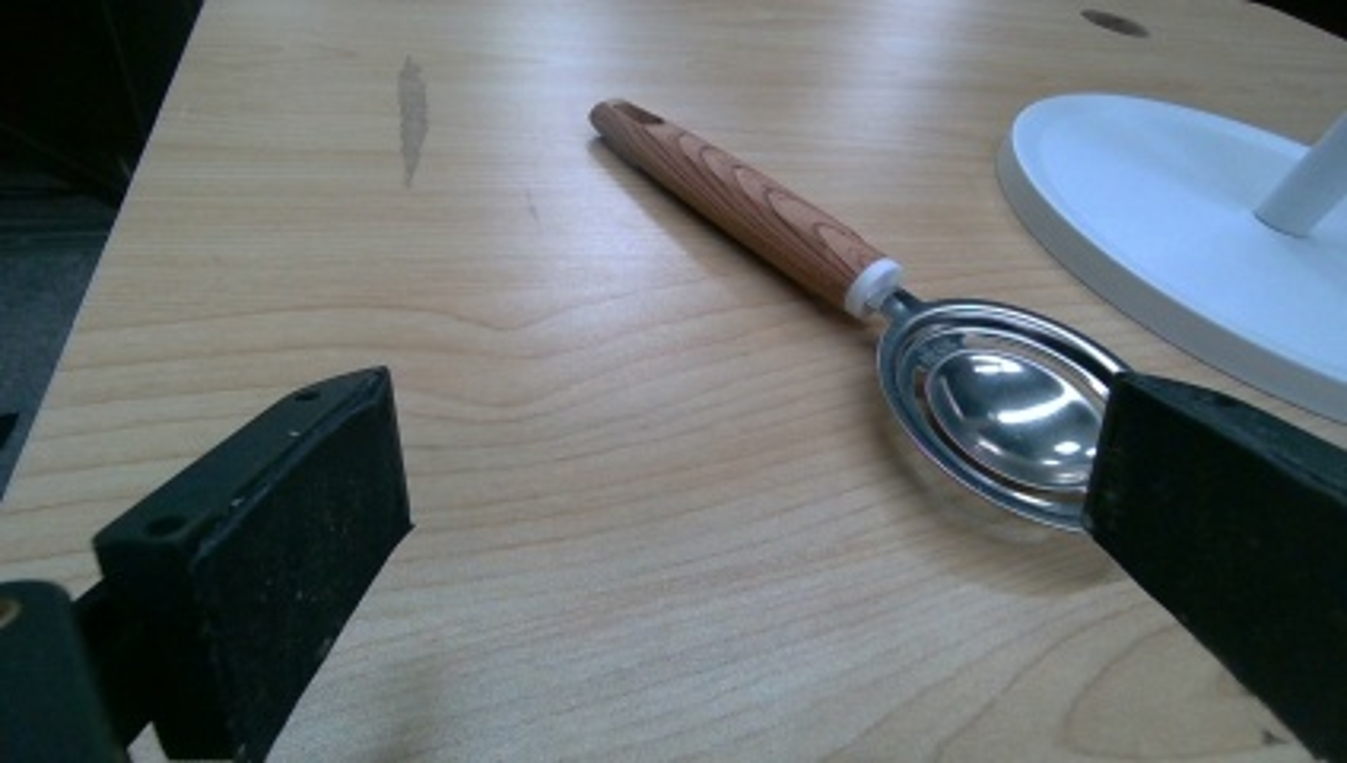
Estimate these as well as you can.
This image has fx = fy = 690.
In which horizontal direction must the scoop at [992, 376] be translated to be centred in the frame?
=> Left.
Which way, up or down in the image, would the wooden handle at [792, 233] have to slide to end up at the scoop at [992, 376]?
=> Down.
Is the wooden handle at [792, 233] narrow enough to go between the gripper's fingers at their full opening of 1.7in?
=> Yes.
